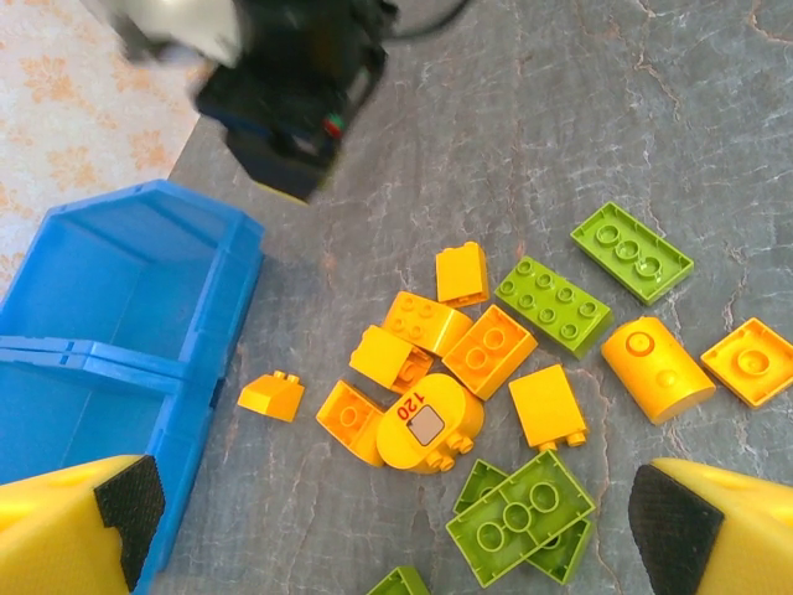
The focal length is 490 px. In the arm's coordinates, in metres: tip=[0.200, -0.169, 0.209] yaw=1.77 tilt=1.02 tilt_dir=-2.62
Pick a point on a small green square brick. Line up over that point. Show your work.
Small green square brick: pixel (558, 558)
Spot straight below the gripper: (570, 523)
Error right in the image ≈ -0.013 m
Error up in the image ≈ -0.014 m
Image right, in the arm's axes = (cos(yaw), sin(yaw)) = (cos(1.77), sin(1.77)) = (-0.198, 0.980)
Image up, in the arm's axes = (-sin(yaw), cos(yaw)) = (-0.980, -0.198)
Move = error right × image right + error up × image up = -0.013 × (-0.198, 0.980) + (-0.014) × (-0.980, -0.198) = (0.016, -0.010) m
Goal = tip + move = (0.200, -0.169) + (0.016, -0.010) = (0.216, -0.179) m
Length of the move = √(0.016² + (-0.010)²) = 0.019 m
Lined up before the move (within 0.02 m)? 0.019 < 0.02, so yes
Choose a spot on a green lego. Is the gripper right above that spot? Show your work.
Green lego: pixel (540, 501)
Spot straight below the gripper: (570, 523)
Error right in the image ≈ -0.012 m
Error up in the image ≈ 0.010 m
Image right, in the arm's axes = (cos(yaw), sin(yaw)) = (cos(1.77), sin(1.77)) = (-0.198, 0.980)
Image up, in the arm's axes = (-sin(yaw), cos(yaw)) = (-0.980, -0.198)
Move = error right × image right + error up × image up = -0.012 × (-0.198, 0.980) + 0.010 × (-0.980, -0.198) = (-0.007, -0.014) m
Goal = tip + move = (0.200, -0.169) + (-0.007, -0.014) = (0.193, -0.183) m
Length of the move = √((-0.007)² + (-0.014)²) = 0.016 m
Lined up (within 0.02 m)? 0.016 < 0.02, so yes
